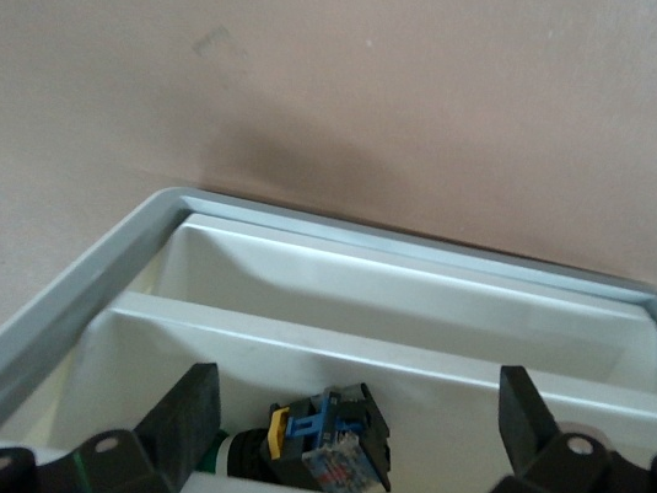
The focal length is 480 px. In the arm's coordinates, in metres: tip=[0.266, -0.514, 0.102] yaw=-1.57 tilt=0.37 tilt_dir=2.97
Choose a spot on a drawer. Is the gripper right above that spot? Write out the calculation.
Drawer: at (398, 279)
Going straight down, the gripper lands at: (365, 354)
Error right in the picture ≈ 0.009 m
Error up in the picture ≈ -0.010 m (measured parallel to the ground, though from here the point appears above the landing spot)
Picture right, in the arm's axes = (cos(yaw), sin(yaw)) = (cos(-1.57), sin(-1.57)) = (0.001, -1.000)
Picture up, in the arm's axes = (-sin(yaw), cos(yaw)) = (1.000, 0.001)
Move = error right × picture right + error up × picture up = 0.009 × (0.001, -1.000) + (-0.010) × (1.000, 0.001) = (-0.010, -0.009) m
Target = tip + move = (0.266, -0.514) + (-0.010, -0.009) = (0.256, -0.523) m
Length of the move = √((-0.010)² + (-0.009)²) = 0.013 m
Lined up (within 0.02 m)? 0.013 < 0.02, so yes
